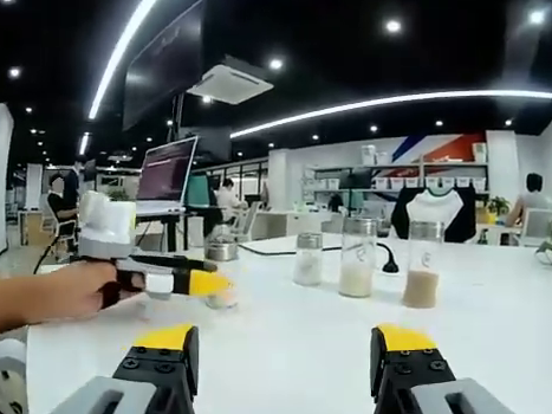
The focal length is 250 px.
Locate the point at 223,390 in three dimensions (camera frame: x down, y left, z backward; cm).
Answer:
(14.8, 4.4, -15.9)

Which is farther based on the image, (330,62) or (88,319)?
(330,62)

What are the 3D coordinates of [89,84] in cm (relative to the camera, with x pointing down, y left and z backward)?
(-187.6, 282.4, -264.3)

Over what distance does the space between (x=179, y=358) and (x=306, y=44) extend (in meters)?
3.000

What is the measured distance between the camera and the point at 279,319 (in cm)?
33.8

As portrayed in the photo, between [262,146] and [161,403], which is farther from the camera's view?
[262,146]

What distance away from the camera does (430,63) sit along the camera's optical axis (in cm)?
226.0

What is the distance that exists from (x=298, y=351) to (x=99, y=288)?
234 mm

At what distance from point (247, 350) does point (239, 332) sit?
46 millimetres

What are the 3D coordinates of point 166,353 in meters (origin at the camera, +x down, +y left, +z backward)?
(0.053, 0.041, -0.074)

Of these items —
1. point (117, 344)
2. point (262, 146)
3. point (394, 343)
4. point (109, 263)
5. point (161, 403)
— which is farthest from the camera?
point (262, 146)

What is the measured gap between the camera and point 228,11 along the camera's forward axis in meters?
1.873

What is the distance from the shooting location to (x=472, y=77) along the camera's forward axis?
221.4 centimetres

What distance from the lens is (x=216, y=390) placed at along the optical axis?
0.158m

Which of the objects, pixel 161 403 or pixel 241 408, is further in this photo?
pixel 241 408

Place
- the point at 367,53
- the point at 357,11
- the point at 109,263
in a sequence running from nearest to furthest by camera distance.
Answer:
the point at 109,263 < the point at 357,11 < the point at 367,53

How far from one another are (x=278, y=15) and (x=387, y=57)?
1.369 metres

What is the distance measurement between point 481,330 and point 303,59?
3.112 meters

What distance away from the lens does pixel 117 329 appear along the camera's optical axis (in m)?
0.225

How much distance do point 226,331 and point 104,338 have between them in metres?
0.152

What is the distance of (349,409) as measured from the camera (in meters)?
0.137

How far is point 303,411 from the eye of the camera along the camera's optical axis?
0.139 m

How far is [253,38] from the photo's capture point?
2.300 metres
